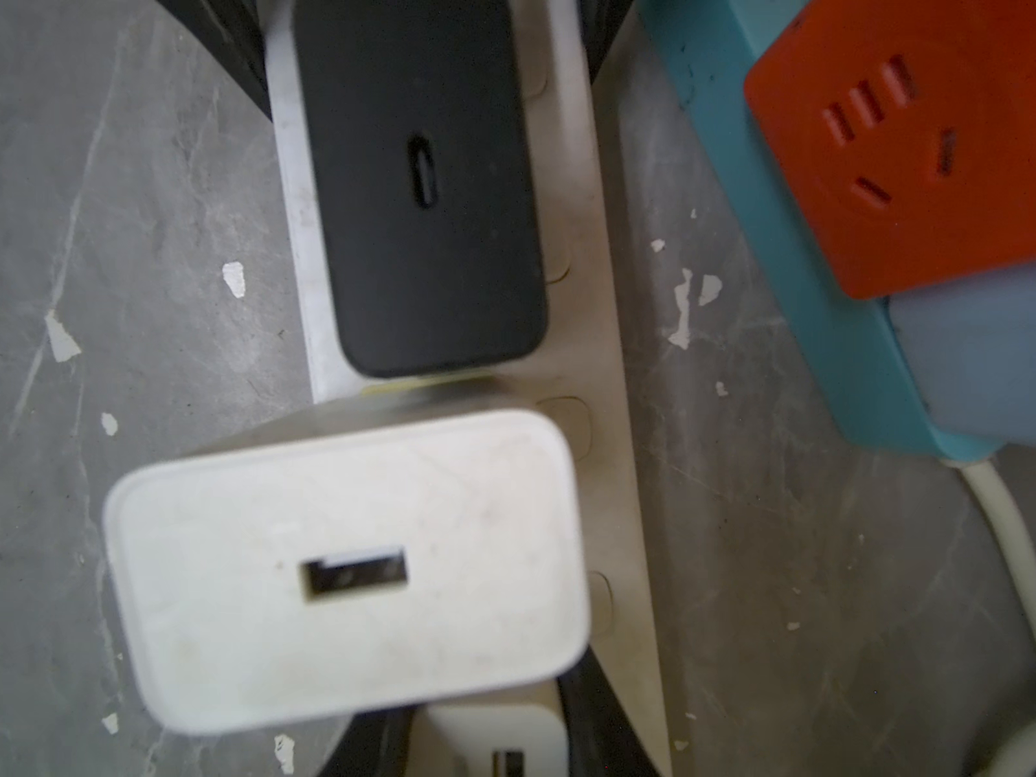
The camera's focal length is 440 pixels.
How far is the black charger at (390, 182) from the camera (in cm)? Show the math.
Physical size ≈ 2.8 cm
Edge pixels: (314, 192), (529, 165)
Size in the image = √((529 - 314)² + (192 - 165)²) = 217 px
Distance from the camera = focal length · physical size / size in the image = 440 · 2.8 / 217 = 5.7 cm
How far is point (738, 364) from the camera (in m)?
0.141
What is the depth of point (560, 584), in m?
0.052
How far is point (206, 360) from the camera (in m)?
0.135
